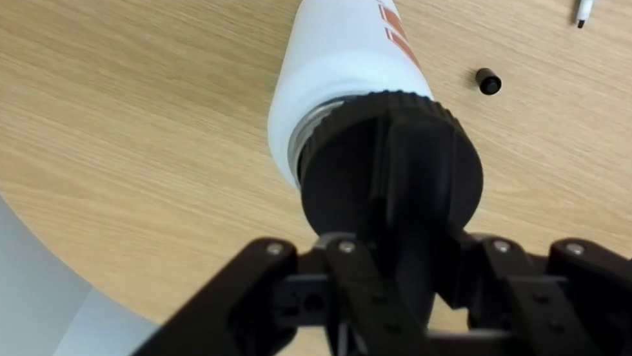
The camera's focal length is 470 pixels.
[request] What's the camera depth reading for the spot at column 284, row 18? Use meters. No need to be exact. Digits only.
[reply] 0.41
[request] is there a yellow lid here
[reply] No
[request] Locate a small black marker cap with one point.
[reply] column 487, row 81
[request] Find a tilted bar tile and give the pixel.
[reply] Not in this picture
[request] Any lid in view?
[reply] Yes
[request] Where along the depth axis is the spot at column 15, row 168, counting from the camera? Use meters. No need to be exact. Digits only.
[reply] 0.51
